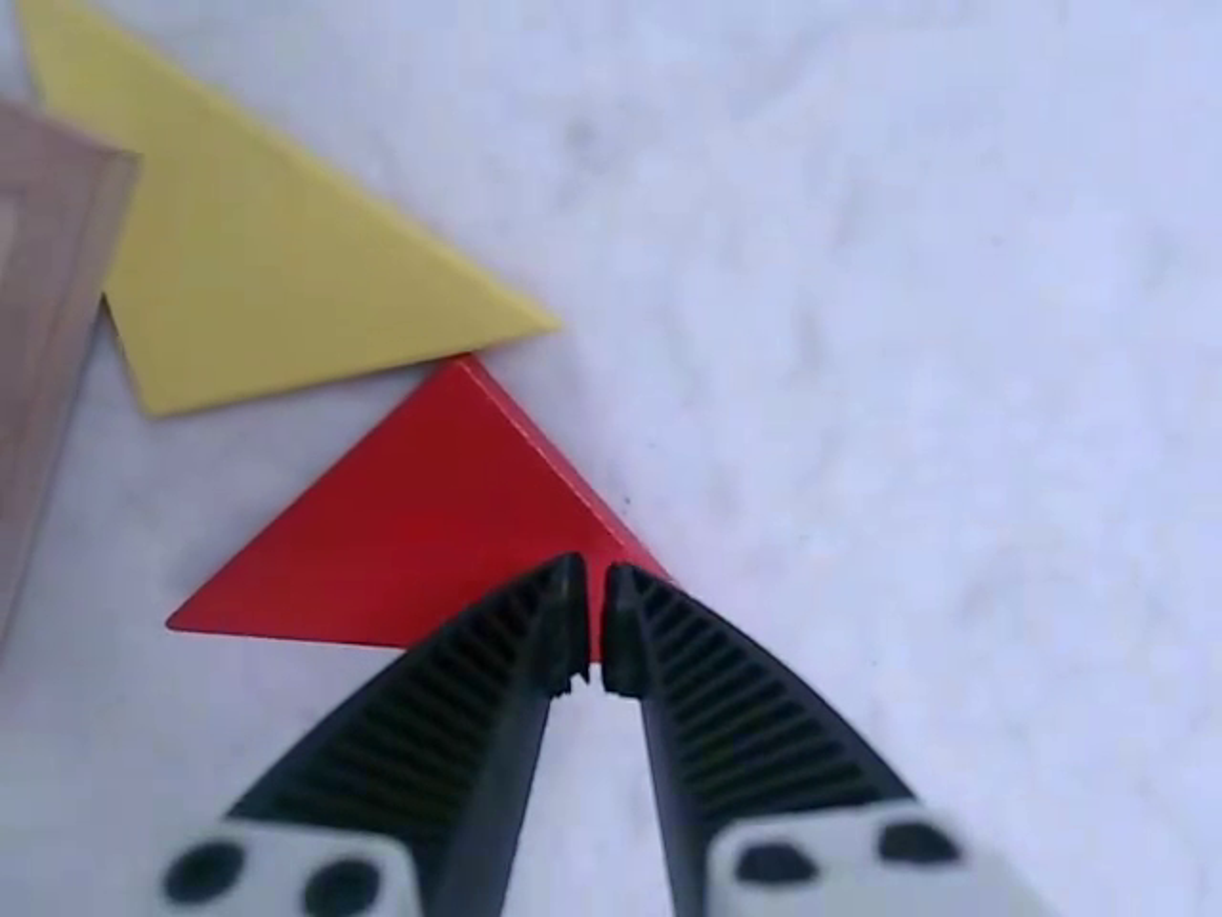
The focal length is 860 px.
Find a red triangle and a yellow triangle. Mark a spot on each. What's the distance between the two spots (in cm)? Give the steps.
Red triangle: pixel (455, 497), depth ~ 13.7 cm
Yellow triangle: pixel (264, 277), depth ~ 13.3 cm
Gap across the image ~ 4.4 cm
Depth gap = 13.7 - 13.3 = 0.4 cm
Total distance = sqrt(gap across the image**2 + depth gap**2) = sqrt(4.4**2 + 0.4**2) = 4.4 cm
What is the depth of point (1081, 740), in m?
0.151
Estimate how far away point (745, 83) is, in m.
0.130
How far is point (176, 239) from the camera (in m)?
0.132
